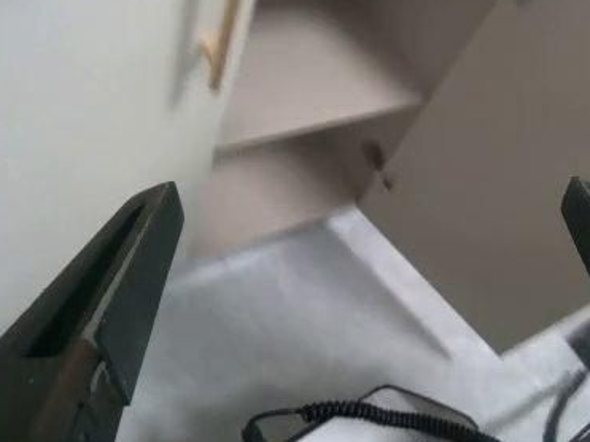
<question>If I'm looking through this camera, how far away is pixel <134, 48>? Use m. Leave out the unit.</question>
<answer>0.318</answer>
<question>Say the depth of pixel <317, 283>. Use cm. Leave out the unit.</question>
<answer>99.0</answer>
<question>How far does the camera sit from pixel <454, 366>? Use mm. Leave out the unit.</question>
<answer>1042</answer>
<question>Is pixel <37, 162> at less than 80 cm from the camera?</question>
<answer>Yes.</answer>
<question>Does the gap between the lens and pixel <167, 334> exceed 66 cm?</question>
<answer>Yes.</answer>
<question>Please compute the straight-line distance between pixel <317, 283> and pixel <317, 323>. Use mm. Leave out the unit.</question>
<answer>77</answer>
